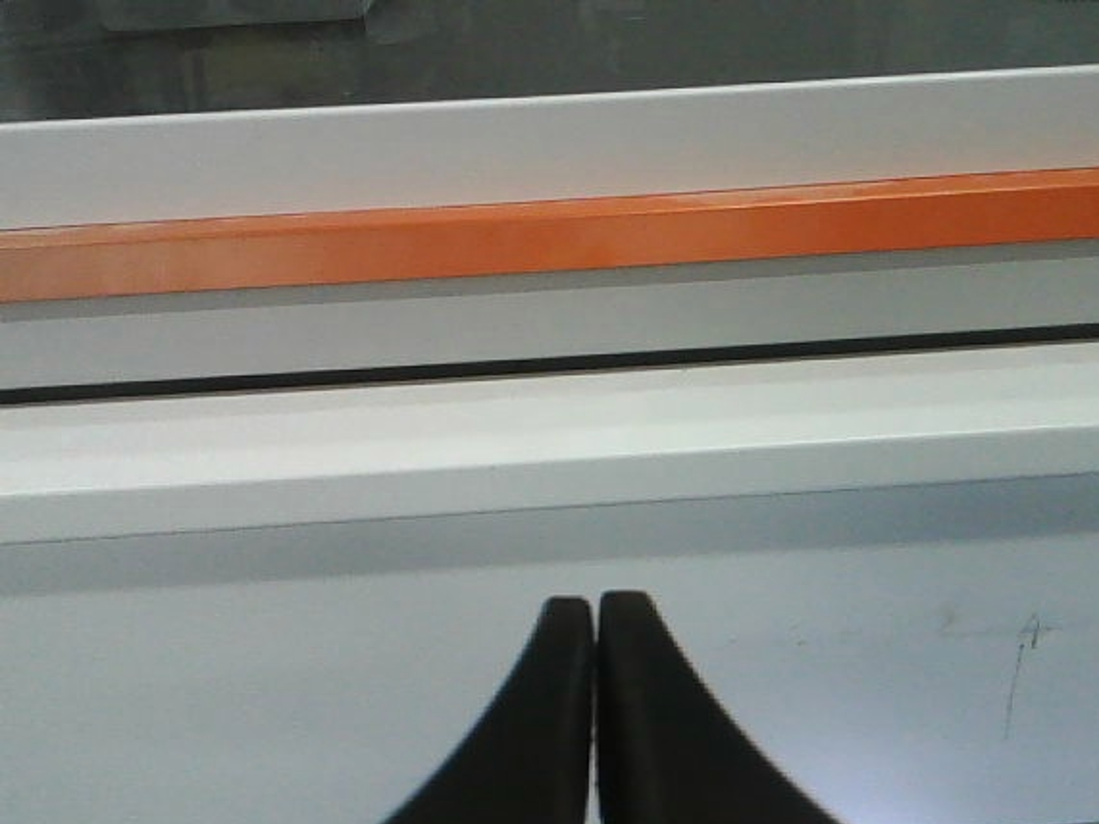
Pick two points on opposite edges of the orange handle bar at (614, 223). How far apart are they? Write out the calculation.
True size ≈ 2.6 cm
Endpoints: (613, 196), (617, 265)
Size in pixels = √((617 - 613)² + (265 - 196)²) = 69 px
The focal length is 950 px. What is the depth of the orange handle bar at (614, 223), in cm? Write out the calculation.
Distance from the camera = focal length · true size / size in pixels = 950 · 2.6 / 69 = 35.8 cm
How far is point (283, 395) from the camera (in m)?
0.372
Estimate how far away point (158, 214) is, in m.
0.353
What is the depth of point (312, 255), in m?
0.340
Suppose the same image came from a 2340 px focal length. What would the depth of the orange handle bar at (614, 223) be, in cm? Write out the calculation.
Distance from the camera = focal length · true size / size in pixels = 2340 · 2.6 / 69 = 88.2 cm
